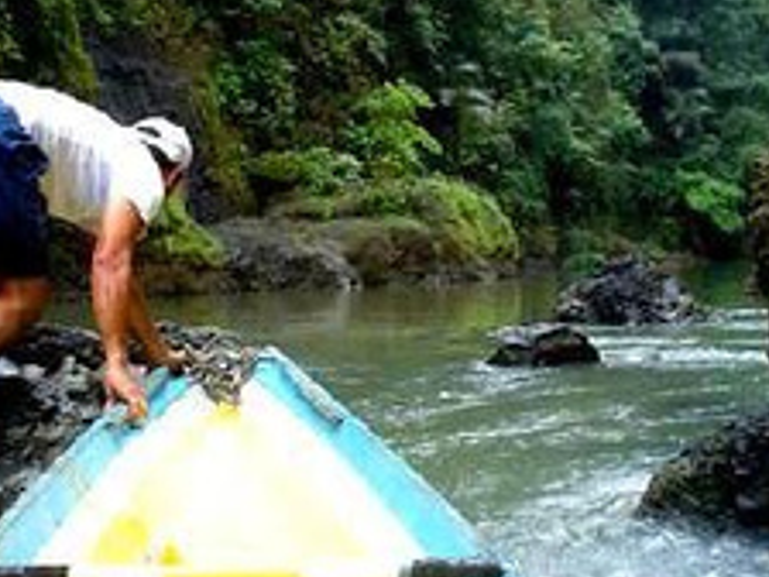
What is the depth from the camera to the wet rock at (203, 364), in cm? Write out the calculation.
Edges: (173, 351), (257, 351)
True size parallel to the image plane ≈ 31.4 cm
Size in pixels = 257 - 173 = 84 px
Focal length ≈ 1260 px
Distance = focal length · true size / size in pixels = 1260 · 31.4 / 84 = 471.0 cm
